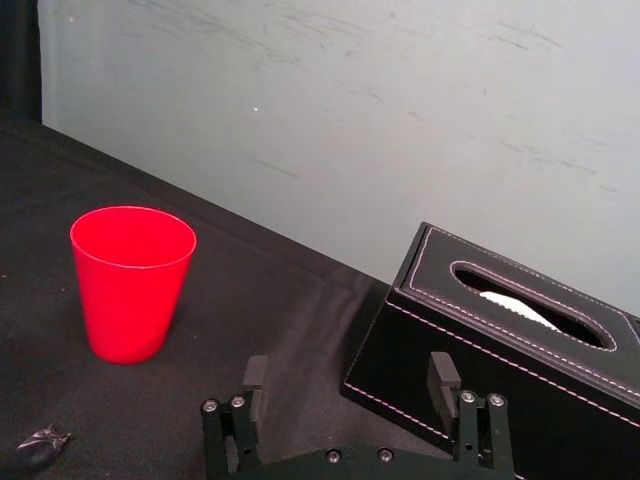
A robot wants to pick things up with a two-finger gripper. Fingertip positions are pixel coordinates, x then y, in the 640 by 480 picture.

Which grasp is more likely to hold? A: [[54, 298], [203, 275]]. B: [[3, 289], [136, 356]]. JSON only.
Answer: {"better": "A", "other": "slips"}

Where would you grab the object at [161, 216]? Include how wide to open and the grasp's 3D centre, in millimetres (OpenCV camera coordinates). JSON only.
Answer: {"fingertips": [[48, 272], [206, 279]], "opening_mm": 86, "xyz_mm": [-113, 18, 233]}

